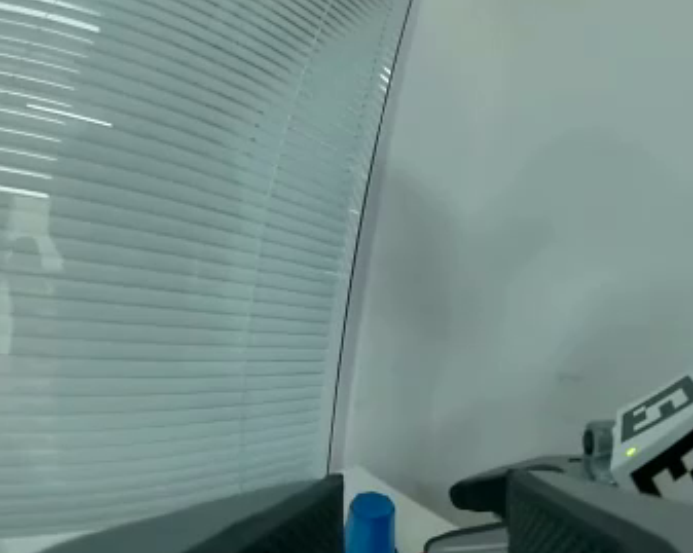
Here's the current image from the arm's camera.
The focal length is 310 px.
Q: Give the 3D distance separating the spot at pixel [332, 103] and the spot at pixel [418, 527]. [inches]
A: Somewhere around 26.4 in.
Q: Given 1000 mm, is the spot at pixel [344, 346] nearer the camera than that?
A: yes
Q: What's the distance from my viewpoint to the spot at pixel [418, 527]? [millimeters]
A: 325 mm from the camera.
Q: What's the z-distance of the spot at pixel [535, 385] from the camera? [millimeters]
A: About 407 mm from the camera.
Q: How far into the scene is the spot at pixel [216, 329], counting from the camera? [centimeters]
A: 43.2 cm, roughly.
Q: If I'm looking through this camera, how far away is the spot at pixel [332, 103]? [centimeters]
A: The depth is 52.2 cm.
